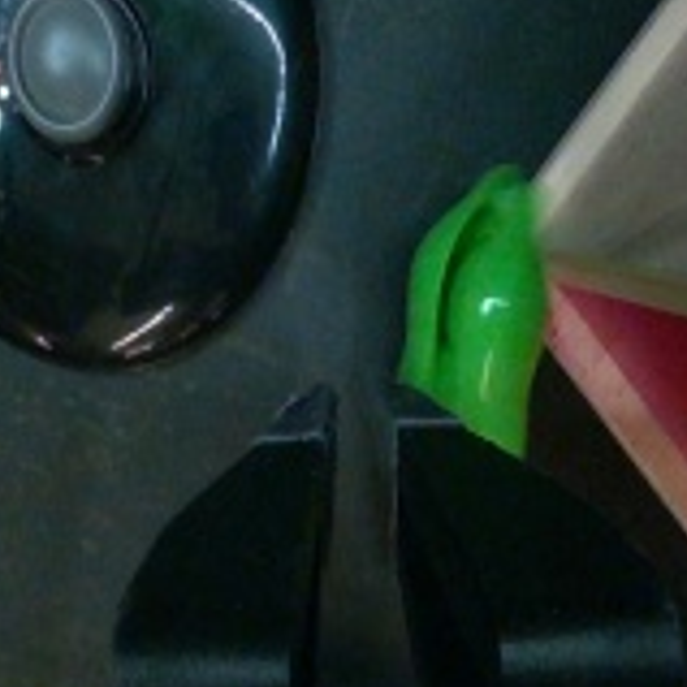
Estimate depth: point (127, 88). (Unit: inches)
6.0 in.

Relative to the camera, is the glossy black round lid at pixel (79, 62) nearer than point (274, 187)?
Yes.

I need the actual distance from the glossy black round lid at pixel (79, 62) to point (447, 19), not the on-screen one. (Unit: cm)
9.6 cm.

